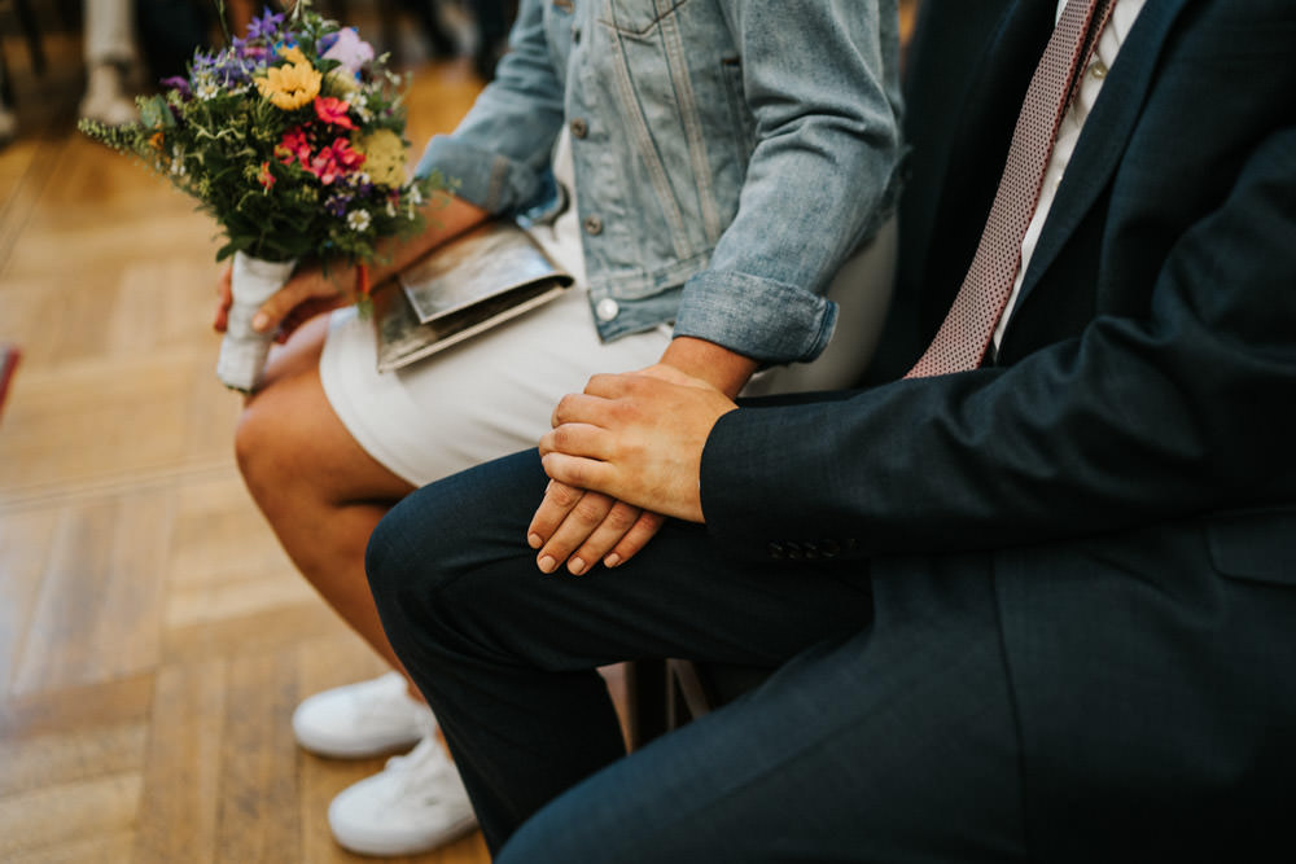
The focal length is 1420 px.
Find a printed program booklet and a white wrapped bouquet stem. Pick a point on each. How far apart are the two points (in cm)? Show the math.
Printed program booklet: pixel (462, 292), depth: about 135.2 cm
White wrapped bouquet stem: pixel (241, 314), depth: about 140.7 cm
Gap in the image plane: about 22.6 cm
Depth gap = 140.7 - 135.2 = 5.5 cm
Straight-line distance = sqrt(gap in the image plane^2 + depth gap^2) = sqrt(22.6^2 + 5.5^2) = 23.3 cm
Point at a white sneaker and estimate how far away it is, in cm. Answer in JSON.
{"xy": [403, 806], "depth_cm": 148.5}
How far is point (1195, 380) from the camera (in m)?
0.980
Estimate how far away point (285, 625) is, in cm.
182.1
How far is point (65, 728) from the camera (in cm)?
167.5
